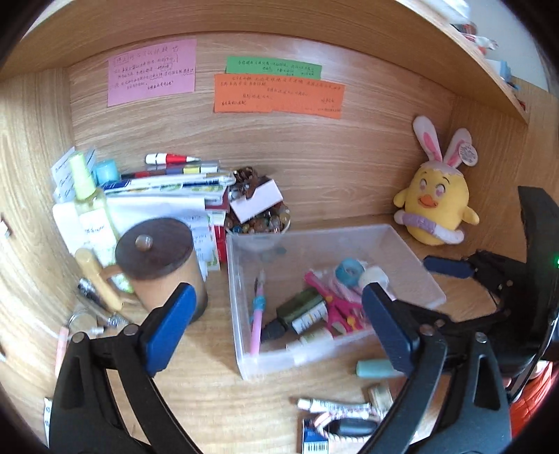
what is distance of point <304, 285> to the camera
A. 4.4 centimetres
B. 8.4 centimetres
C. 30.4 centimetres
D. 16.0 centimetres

C. 30.4 centimetres

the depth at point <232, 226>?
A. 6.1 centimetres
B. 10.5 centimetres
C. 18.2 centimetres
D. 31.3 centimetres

D. 31.3 centimetres

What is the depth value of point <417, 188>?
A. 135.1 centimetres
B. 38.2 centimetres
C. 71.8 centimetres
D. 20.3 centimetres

B. 38.2 centimetres

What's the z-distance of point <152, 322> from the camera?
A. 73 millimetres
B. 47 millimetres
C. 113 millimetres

A. 73 millimetres

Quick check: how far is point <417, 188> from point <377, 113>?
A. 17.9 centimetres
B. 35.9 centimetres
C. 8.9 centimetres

A. 17.9 centimetres

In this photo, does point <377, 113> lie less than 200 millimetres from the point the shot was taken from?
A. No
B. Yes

A. No

